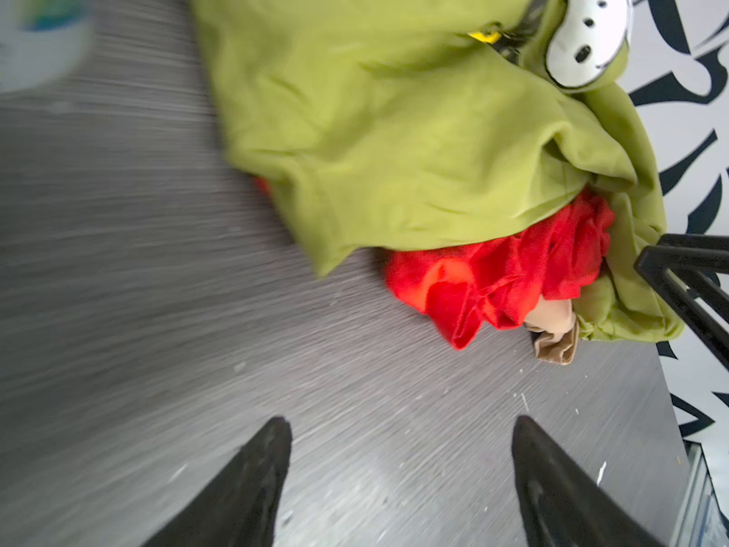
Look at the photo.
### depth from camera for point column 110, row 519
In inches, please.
5.0 in

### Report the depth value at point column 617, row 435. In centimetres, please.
33.8 cm

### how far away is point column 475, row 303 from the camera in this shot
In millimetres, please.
198 mm

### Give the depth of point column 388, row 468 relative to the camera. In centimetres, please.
18.5 cm

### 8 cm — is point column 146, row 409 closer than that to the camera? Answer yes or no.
no

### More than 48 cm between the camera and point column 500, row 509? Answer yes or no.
no

